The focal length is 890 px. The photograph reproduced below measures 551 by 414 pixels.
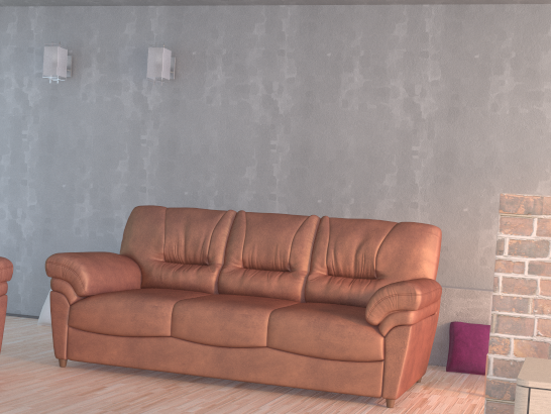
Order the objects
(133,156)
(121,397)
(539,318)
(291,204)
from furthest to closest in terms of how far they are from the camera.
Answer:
(133,156), (291,204), (121,397), (539,318)

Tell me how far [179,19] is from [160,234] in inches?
76.8

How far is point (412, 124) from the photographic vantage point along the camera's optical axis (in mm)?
6264

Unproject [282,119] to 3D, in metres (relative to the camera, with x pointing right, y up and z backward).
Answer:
(0.05, 0.63, -6.58)

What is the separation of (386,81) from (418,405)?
2.57 meters

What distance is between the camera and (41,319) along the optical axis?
22.3ft

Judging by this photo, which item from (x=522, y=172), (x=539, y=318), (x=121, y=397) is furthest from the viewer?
(x=522, y=172)

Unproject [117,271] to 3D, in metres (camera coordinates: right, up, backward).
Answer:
(-0.95, -0.39, -5.44)

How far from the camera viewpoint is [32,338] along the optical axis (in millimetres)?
6156

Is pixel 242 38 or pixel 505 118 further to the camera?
pixel 242 38

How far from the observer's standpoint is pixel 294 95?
6554mm

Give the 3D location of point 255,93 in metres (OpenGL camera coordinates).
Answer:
(-0.14, 0.83, -6.65)

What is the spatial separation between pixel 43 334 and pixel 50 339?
0.23 metres

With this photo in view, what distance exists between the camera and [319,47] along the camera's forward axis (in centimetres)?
650

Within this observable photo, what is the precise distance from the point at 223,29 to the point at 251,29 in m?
0.22

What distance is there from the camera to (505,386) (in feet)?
8.11

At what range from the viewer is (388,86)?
6328mm

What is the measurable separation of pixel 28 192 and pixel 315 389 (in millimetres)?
3571

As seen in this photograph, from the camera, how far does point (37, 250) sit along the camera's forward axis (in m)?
7.22

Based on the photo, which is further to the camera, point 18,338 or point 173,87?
point 173,87

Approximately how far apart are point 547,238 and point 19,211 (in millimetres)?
5589

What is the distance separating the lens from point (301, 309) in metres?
4.78

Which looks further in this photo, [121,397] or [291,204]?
[291,204]
